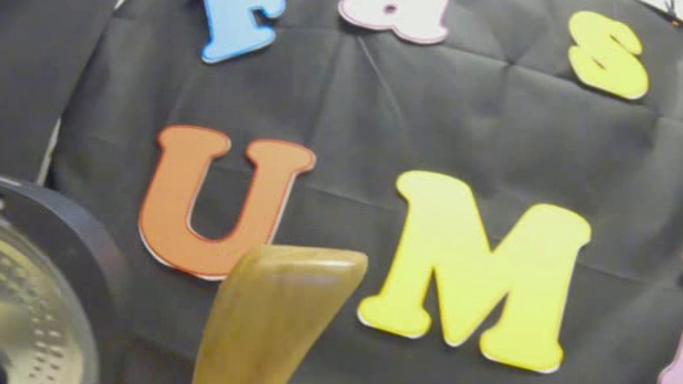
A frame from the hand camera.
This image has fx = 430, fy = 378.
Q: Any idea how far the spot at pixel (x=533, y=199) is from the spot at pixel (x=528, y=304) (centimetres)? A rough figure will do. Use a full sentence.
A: Going straight from the spot at pixel (x=533, y=199) to the spot at pixel (x=528, y=304) covers 20 centimetres.
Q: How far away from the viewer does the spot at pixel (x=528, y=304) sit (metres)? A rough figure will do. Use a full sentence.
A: The distance between the lens and the spot at pixel (x=528, y=304) is 0.66 metres.
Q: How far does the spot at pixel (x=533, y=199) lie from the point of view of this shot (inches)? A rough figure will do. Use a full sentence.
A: The spot at pixel (x=533, y=199) has a depth from the camera of 28 inches.
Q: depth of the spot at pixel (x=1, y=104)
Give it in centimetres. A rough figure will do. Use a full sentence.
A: The spot at pixel (x=1, y=104) lies at roughly 66 centimetres from the camera.
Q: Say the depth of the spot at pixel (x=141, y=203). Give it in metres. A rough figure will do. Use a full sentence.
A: The camera is separated from the spot at pixel (x=141, y=203) by 0.77 metres.
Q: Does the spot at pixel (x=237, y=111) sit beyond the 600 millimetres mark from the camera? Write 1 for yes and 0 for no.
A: 1
